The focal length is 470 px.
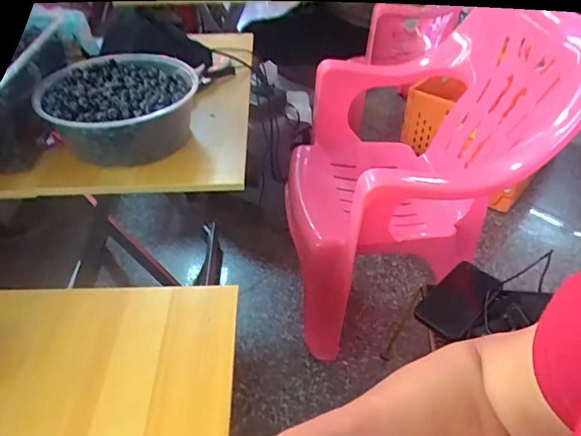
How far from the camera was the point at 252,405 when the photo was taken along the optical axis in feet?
3.20

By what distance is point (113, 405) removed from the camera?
425mm

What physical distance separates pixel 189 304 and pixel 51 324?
147 millimetres

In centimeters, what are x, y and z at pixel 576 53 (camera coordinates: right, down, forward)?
(45.3, -25.9, 74.3)

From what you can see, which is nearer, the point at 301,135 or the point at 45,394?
the point at 45,394

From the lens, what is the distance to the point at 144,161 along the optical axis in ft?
2.37

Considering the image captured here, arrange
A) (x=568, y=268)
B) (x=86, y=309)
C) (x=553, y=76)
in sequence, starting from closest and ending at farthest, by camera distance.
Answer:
(x=86, y=309)
(x=553, y=76)
(x=568, y=268)

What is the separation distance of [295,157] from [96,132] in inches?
25.21

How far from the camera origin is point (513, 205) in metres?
1.36

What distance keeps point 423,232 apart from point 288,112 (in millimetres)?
587

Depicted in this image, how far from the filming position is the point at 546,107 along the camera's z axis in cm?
81.8

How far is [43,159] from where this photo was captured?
0.74 metres

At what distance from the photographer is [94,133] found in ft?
2.15

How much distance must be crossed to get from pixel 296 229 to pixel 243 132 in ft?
0.88

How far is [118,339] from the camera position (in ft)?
1.59

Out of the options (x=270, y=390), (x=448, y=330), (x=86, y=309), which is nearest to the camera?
(x=86, y=309)

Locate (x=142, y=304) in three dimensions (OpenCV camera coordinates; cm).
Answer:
(-16.4, 9.6, 52.1)

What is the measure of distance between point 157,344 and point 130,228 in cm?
103.3

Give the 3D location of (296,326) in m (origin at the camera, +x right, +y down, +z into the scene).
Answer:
(0.015, 0.258, 1.116)

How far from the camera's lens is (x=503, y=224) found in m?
1.34

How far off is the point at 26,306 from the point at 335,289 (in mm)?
580

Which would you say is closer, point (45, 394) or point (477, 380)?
point (477, 380)

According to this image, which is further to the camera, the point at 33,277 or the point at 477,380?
the point at 33,277
